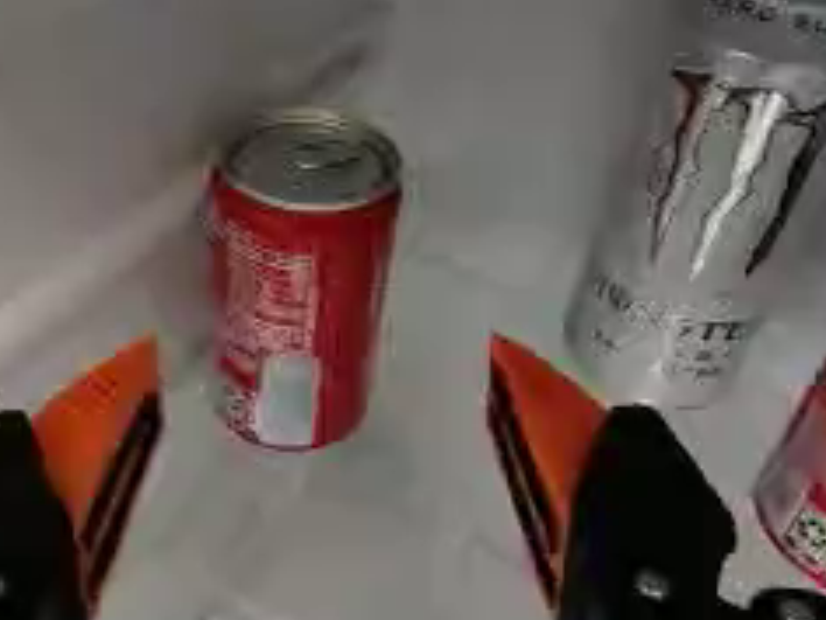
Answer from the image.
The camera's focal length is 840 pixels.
- the red can seen at (309, 306) span (cm): 11.1
- camera depth of the silver can seen at (705, 201) (cm): 25.6
- the red can seen at (309, 306) width (cm): 5.2
